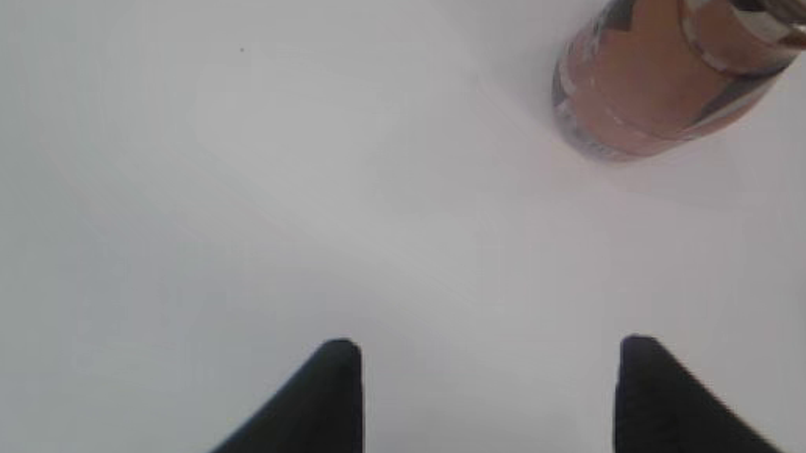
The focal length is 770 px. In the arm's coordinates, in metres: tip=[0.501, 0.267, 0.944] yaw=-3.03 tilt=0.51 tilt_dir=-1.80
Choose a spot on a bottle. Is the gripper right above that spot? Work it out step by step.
Bottle: at (697, 38)
Where the gripper would land: (400, 324)
Error right in the image ≈ 0.069 m
Error up in the image ≈ 0.082 m
Image right, in the arm's axes = (cos(yaw), sin(yaw)) = (cos(-3.03), sin(-3.03)) = (-0.994, -0.111)
Image up, in the arm's axes = (-sin(yaw), cos(yaw)) = (0.111, -0.994)
Move = error right × image right + error up × image up = 0.069 × (-0.994, -0.111) + 0.082 × (0.111, -0.994) = (-0.059, -0.089) m
Target = tip + move = (0.501, 0.267) + (-0.059, -0.089) = (0.442, 0.178) m
Distance to move = √((-0.059)² + (-0.089)²) = 0.107 m
Lined up (within 0.02 m)? 0.107 ≥ 0.02, so no
